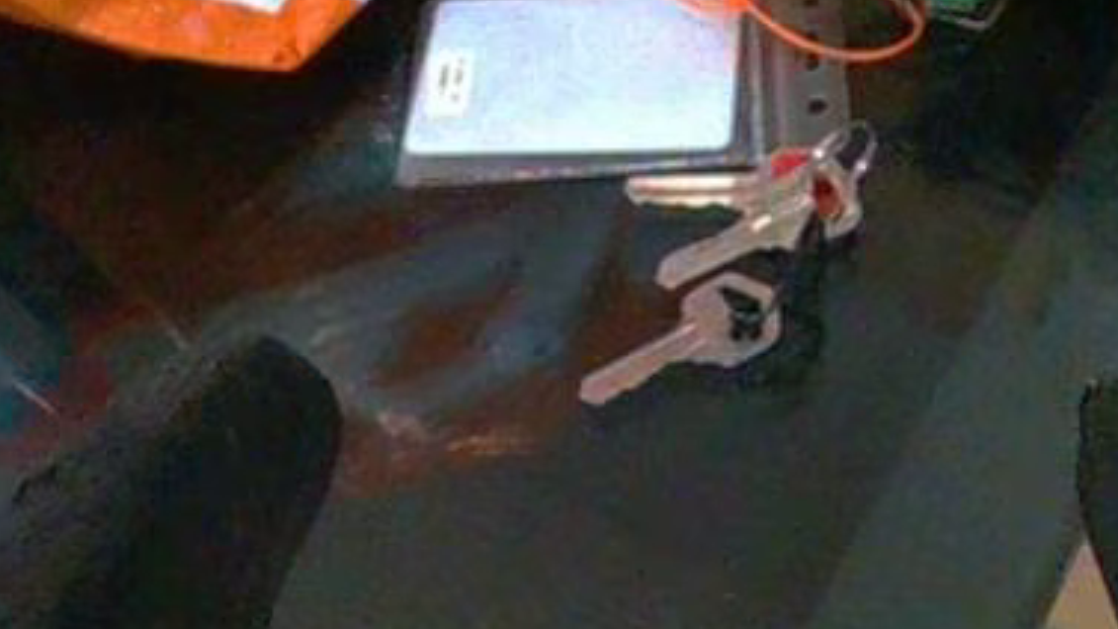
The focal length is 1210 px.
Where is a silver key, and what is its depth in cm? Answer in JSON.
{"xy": [731, 315], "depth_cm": 25.4}
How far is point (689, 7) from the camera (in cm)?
30.0
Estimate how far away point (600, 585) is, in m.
0.240
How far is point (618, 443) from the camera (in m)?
0.253
